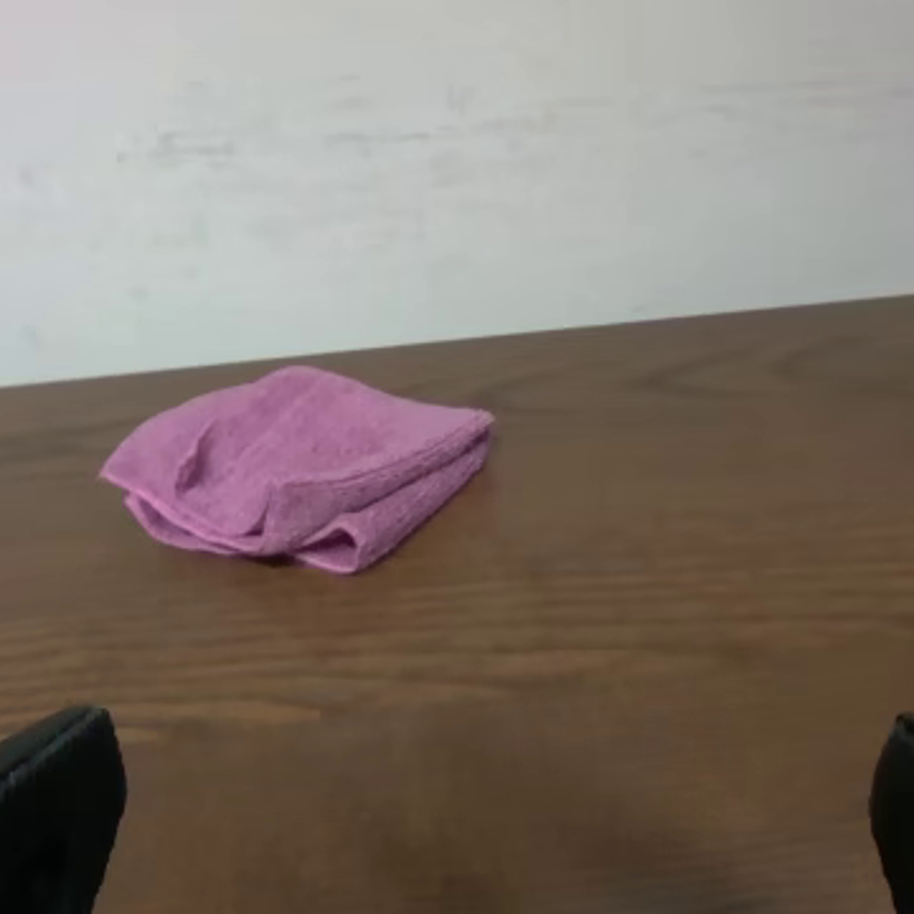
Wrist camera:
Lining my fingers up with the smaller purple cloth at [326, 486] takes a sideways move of eight centimetres left.
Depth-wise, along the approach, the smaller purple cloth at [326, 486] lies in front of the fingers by twenty-seven centimetres.
